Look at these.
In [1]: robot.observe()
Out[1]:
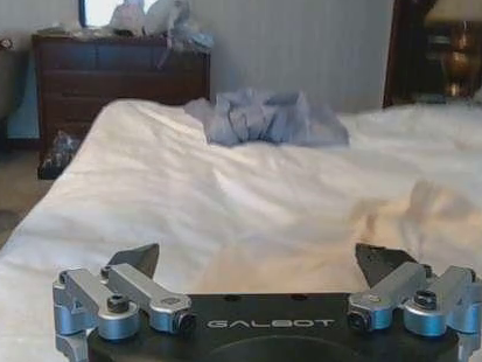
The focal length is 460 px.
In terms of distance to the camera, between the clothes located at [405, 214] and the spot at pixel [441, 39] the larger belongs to the spot at pixel [441, 39].
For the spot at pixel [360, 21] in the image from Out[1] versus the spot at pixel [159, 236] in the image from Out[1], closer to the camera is the spot at pixel [159, 236] in the image from Out[1].
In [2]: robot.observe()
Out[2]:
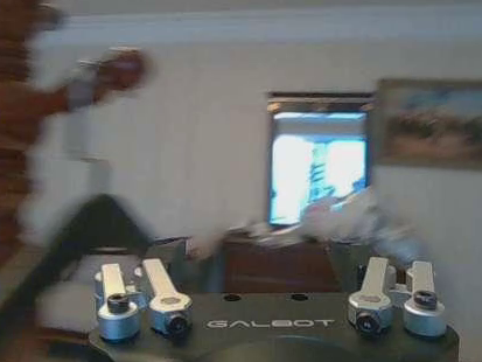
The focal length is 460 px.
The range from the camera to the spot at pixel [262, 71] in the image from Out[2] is three hundred thirty-seven centimetres.
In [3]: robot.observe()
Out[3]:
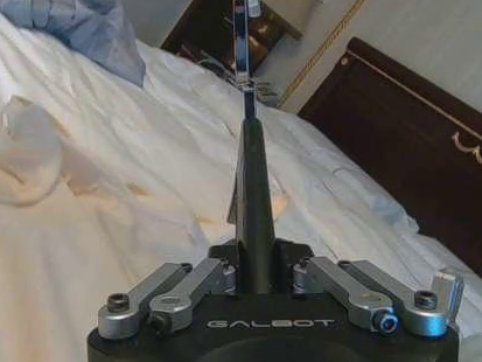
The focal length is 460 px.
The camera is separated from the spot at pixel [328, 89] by two hundred fifty-one centimetres.
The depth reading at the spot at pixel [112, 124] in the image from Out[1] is one hundred thirty-six centimetres.
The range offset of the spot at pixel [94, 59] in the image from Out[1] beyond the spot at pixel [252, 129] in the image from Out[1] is one hundred seventy-eight centimetres.
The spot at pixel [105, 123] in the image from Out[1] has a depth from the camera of one hundred thirty-eight centimetres.
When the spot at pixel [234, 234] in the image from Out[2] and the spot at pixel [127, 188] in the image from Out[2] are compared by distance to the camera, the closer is the spot at pixel [234, 234] in the image from Out[2].
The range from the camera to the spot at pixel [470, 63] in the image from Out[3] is two hundred nine centimetres.
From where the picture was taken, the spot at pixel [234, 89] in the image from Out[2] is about three hundred forty-one centimetres away.
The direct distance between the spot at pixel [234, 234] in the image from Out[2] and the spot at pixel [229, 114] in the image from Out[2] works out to ninety-two centimetres.
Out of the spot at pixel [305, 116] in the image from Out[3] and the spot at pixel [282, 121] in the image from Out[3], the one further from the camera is the spot at pixel [305, 116] in the image from Out[3].
